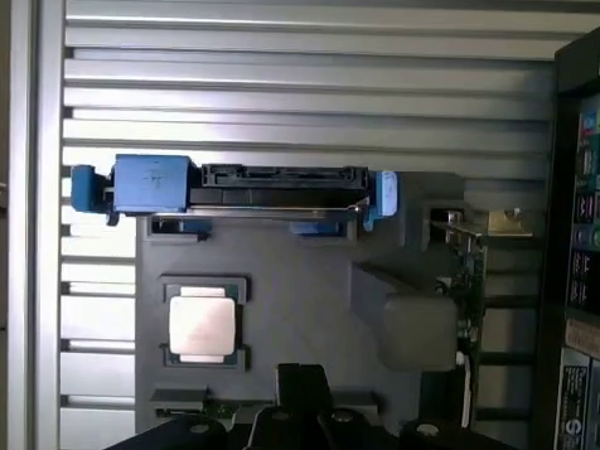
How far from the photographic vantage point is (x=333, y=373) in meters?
0.333

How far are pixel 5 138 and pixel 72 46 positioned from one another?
3.279ft

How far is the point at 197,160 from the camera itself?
13.14 inches

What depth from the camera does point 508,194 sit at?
13.53 inches

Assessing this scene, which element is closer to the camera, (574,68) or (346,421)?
(346,421)

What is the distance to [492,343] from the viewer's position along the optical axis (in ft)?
1.132

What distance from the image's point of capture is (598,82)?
29.3 centimetres

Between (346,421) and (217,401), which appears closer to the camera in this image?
(346,421)

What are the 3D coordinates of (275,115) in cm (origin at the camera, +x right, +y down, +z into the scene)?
(-1.7, -7.4, 33.7)

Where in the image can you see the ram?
(202, 406)

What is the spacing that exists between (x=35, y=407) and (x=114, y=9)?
0.282 metres

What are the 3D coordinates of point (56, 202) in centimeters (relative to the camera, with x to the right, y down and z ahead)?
(-16.7, -1.6, 32.8)

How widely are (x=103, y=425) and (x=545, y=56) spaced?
0.391 meters

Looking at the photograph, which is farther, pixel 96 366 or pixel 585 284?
pixel 96 366

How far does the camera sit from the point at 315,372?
143 millimetres

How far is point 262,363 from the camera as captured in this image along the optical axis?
33.1 cm

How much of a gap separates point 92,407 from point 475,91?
340 mm

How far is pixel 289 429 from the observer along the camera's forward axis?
10.3 centimetres
